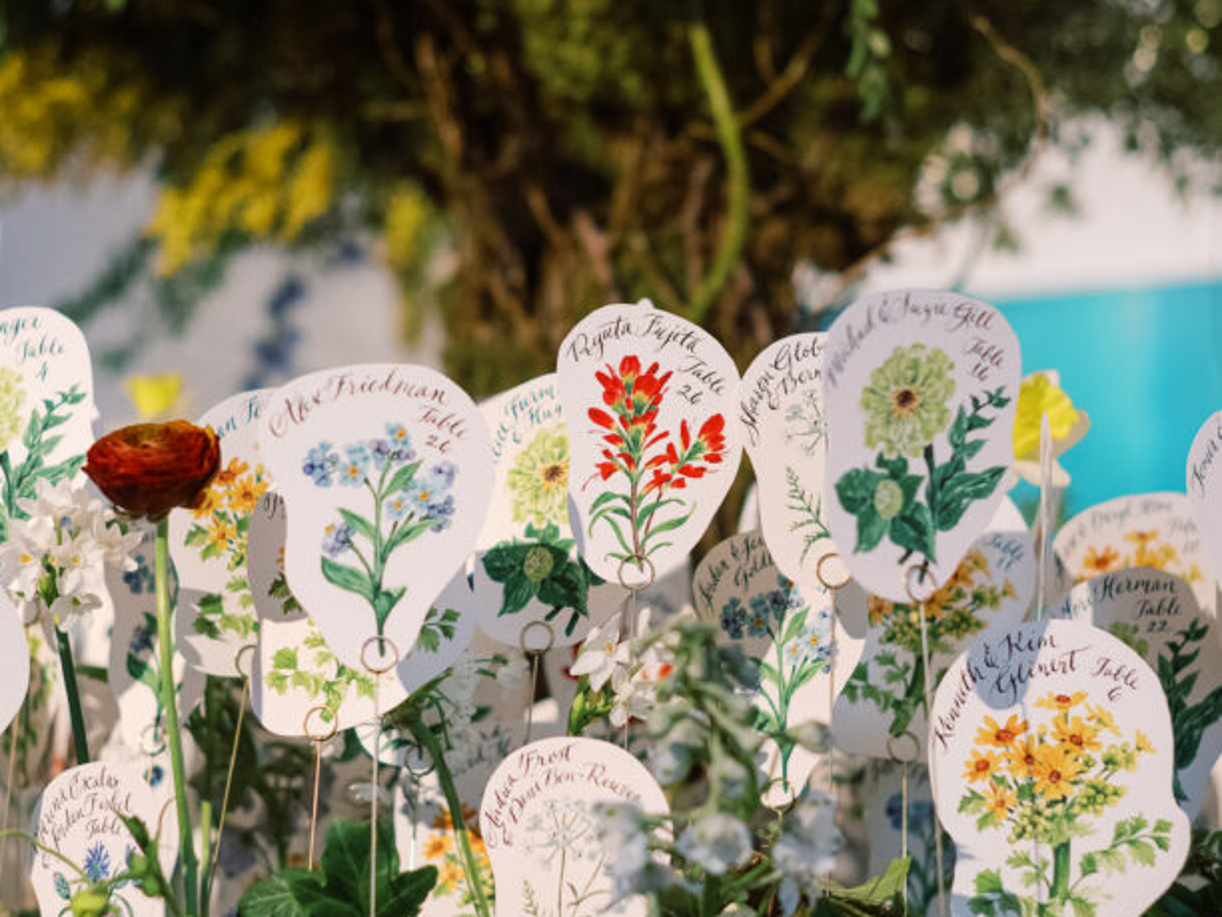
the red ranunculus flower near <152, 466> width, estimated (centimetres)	4.1
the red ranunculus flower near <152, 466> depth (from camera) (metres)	0.684
